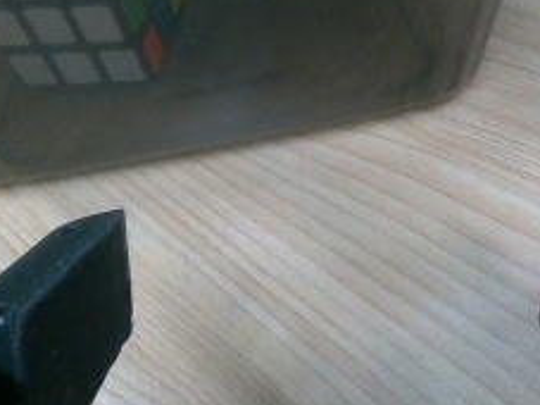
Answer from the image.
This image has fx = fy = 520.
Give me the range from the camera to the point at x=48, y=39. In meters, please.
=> 0.136
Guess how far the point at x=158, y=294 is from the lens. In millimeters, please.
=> 152
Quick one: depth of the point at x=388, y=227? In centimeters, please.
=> 15.4
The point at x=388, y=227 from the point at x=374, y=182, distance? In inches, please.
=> 0.7
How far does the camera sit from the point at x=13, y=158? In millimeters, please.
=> 171
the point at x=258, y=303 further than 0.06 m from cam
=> Yes
